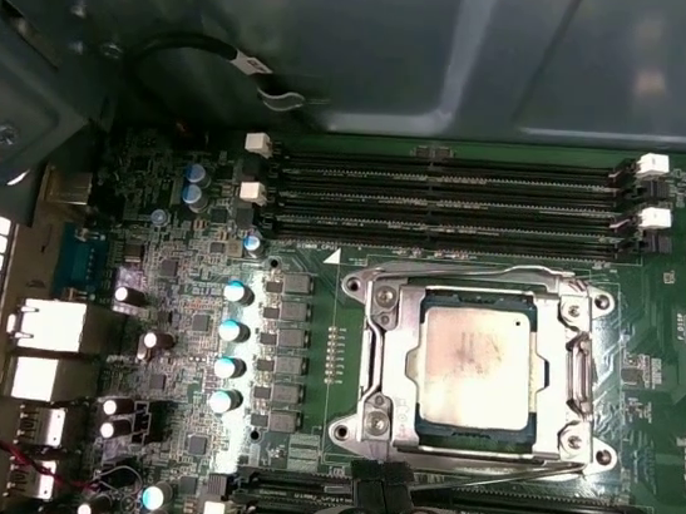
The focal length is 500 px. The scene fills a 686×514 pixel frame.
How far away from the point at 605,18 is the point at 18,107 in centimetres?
16.4

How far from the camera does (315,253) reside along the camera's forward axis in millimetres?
198

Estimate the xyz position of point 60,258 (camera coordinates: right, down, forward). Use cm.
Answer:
(-10.9, 0.1, 19.1)

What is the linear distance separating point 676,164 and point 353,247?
13.3 cm

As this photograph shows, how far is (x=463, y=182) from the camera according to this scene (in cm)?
19.8

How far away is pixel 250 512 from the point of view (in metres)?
0.168

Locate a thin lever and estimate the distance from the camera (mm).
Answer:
(513, 475), 173 mm

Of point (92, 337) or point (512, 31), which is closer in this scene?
point (512, 31)

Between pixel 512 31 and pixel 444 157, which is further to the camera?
pixel 444 157

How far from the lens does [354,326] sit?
0.623ft

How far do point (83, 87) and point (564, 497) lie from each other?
21.3cm

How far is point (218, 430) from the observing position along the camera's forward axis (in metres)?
0.185

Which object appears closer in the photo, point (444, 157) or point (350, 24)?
point (350, 24)

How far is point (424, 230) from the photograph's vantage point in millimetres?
196

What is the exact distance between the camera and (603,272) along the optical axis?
0.618ft

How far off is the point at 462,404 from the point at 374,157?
10.0cm

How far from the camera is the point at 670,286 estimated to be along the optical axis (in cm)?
18.6

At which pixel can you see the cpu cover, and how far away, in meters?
(576, 372), 0.176 meters

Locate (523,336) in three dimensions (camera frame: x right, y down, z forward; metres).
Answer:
(0.065, 0.029, 0.177)
